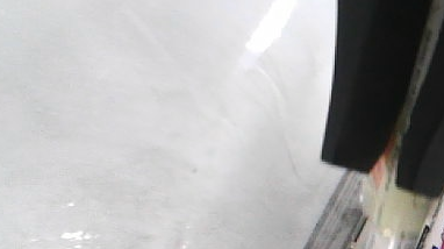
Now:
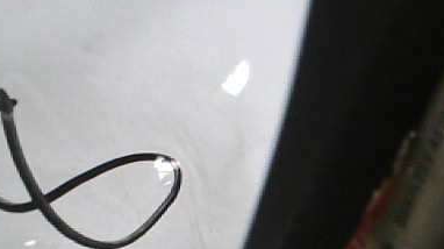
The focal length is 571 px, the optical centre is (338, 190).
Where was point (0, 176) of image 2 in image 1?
[127, 95]
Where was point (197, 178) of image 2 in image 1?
[279, 95]
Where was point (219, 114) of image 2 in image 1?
[293, 38]
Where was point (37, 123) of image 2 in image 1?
[149, 50]
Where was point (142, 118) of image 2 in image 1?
[230, 43]
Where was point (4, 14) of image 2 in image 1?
out of view
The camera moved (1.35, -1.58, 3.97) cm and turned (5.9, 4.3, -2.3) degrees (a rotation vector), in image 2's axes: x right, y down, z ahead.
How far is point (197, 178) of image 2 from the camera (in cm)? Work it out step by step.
Same point in image 1: (279, 95)
Lens distortion: small
Corrected for the turn = (279, 95) rotated by (-5.9, -4.3, 2.3) degrees = (239, 151)
Disparity in x = 239 - 197 = 42 px
Pixels from centre = 239 - 338 = -99 px
Depth = (focal length * move right - pixels from centre * move ahead) / disparity = (571 * 1.35 - (-99) * 3.97) / 42 = (770.85 - (-393.03)) / 42 = 1163.88 / 42 = 27.7 cm
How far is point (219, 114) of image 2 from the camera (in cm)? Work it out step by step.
Same point in image 1: (293, 38)
Lens distortion: small
Corrected for the turn = (293, 38) rotated by (-5.9, -4.3, 2.3) degrees = (256, 96)
Disparity in x = 256 - 219 = 37 px
Pixels from centre = 256 - 338 = -82 px
Depth = (focal length * move right - pixels from centre * move ahead) / disparity = (571 * 1.35 - (-82) * 3.97) / 37 = (770.85 - (-325.54)) / 37 = 1096.39 / 37 = 29.6 cm
